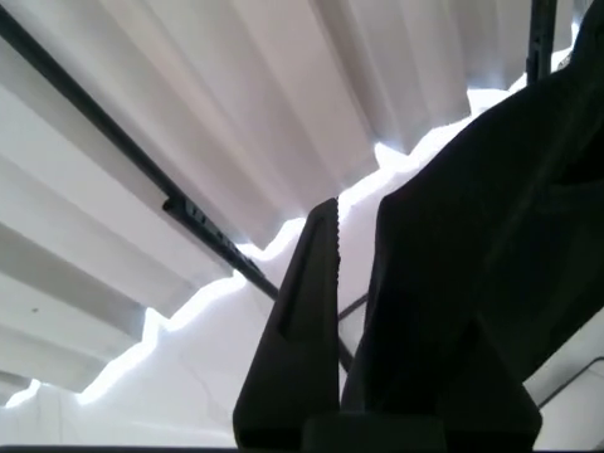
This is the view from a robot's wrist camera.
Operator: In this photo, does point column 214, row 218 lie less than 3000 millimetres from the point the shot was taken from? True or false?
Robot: True.
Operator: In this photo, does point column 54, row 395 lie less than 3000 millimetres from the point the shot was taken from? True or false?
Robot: True.
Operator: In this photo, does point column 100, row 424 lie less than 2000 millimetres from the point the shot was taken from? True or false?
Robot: True.
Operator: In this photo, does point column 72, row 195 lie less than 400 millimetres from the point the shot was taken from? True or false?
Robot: False.
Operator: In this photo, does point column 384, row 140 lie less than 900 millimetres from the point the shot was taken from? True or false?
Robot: False.
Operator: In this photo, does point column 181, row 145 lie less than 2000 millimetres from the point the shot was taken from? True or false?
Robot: True.
